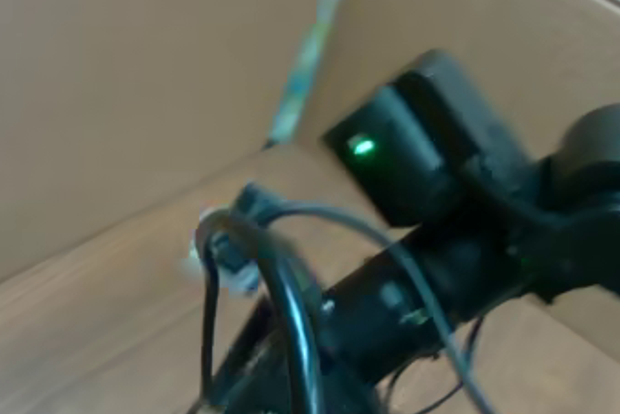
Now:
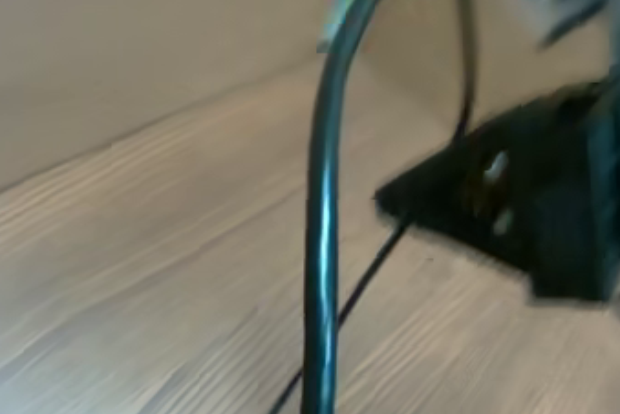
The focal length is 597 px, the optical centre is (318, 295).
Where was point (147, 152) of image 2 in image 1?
[116, 246]
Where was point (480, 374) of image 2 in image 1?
out of view
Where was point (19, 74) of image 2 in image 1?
[2, 189]
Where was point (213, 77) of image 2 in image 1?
[172, 178]
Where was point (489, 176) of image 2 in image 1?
moved
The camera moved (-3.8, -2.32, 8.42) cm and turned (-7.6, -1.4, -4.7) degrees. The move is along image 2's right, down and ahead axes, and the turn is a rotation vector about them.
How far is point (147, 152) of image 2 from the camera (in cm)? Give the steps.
Same point in image 1: (116, 246)
Lens distortion: small
Without the rotation = (116, 246) rotated by (7.6, 1.4, 4.7) degrees = (136, 150)
Parallax in x = 136 - 147 = -11 px
Pixels from centre = 136 - 318 = -182 px
Depth = (focal length * move right - pixels from centre * move ahead) / parallax = (597 * (-3.8) - (-182) * 8.42) / (-11) = (-2268.6 - (-1532.44)) / (-11) = -736.16 / (-11) = 66.9 cm
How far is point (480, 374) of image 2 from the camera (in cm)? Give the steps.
Same point in image 1: out of view, so can't triangulate
Depth: about 67.3 cm
